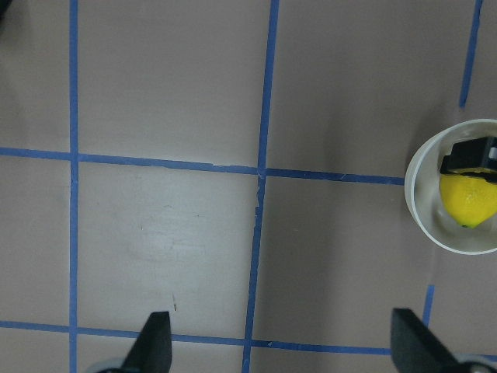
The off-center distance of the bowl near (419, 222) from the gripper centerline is 6.7 inches right.
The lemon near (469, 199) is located 13.2 inches from the end effector's fingertips.
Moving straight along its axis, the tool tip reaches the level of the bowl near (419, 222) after 9.2 inches.
